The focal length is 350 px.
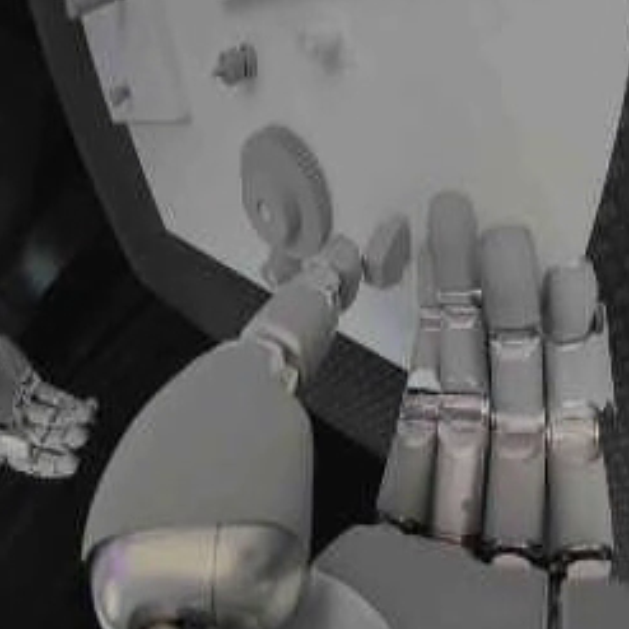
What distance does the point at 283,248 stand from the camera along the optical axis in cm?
19.4

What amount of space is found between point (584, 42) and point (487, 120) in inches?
1.56

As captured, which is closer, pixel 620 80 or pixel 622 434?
pixel 620 80

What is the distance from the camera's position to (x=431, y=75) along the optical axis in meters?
0.107

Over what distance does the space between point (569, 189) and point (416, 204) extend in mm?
67

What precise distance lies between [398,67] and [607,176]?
0.079 metres

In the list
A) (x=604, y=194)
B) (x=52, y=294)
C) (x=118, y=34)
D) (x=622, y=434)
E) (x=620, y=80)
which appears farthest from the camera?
(x=52, y=294)

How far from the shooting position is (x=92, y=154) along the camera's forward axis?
47.2 cm

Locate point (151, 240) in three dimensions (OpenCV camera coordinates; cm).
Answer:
(-23.3, -8.4, 46.7)

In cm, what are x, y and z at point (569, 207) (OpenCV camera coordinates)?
(8.7, -3.1, 9.7)

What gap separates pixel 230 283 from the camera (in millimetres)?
347

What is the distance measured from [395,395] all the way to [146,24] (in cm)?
26.2

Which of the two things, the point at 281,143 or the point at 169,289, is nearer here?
the point at 281,143

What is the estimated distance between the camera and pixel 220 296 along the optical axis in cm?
38.7

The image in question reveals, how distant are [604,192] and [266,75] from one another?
0.152 m

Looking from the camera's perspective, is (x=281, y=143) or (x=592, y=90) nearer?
(x=592, y=90)

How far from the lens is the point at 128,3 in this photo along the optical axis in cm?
18.1

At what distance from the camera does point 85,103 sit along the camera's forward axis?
0.386 meters

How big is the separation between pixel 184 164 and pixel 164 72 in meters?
0.076

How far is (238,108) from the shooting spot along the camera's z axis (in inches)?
7.32

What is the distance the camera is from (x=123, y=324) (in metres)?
1.196

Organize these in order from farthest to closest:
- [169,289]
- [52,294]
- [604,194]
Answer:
[52,294], [169,289], [604,194]

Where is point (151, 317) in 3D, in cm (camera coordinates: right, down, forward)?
(-57.5, 0.3, 116.5)
